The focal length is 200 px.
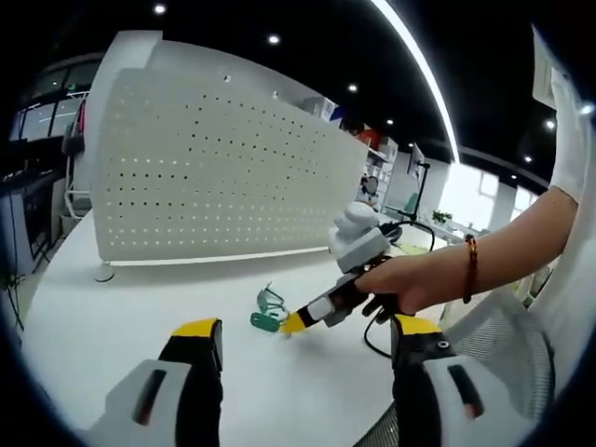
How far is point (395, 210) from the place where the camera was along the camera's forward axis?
2047 millimetres

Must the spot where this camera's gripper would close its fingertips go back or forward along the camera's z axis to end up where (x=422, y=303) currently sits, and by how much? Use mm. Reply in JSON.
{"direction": "forward", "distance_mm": 38}

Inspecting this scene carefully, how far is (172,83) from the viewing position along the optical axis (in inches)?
8.40

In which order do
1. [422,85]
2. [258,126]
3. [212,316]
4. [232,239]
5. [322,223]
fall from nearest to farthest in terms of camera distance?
[212,316] < [258,126] < [232,239] < [322,223] < [422,85]

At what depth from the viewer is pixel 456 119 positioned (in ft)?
8.78

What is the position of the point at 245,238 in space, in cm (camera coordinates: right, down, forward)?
(-13.4, 2.5, 44.3)

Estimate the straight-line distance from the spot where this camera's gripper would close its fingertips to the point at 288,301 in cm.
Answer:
24.1

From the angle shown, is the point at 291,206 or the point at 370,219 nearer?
the point at 370,219

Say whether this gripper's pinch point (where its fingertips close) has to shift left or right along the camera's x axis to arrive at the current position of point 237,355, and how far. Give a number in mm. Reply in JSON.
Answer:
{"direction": "left", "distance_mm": 81}

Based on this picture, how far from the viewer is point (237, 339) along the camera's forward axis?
0.23 m

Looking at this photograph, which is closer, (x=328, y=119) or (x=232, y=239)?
(x=232, y=239)

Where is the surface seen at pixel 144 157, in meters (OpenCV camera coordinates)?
(-0.273, -0.121, 0.241)

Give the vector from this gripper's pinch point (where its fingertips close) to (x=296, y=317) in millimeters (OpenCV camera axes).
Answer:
(-6, 67, 117)

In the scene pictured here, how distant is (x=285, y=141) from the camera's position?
0.41 meters

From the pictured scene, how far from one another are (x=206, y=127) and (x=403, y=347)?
39.7cm

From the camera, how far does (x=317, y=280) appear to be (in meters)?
0.44

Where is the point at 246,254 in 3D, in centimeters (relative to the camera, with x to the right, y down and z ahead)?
(-13.8, 6.4, 46.0)

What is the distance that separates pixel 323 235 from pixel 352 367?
0.44 m

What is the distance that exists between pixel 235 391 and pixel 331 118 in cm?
420.3

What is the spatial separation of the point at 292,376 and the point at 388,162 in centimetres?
521.3

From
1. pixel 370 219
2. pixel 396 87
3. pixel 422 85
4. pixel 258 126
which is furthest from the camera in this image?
pixel 396 87

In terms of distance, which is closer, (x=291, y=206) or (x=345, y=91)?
(x=291, y=206)

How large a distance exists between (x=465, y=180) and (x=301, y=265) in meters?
5.95

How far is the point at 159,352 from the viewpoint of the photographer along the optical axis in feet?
0.52

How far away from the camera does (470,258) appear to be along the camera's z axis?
138 mm

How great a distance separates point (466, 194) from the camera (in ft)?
13.23

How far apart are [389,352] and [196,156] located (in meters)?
0.48
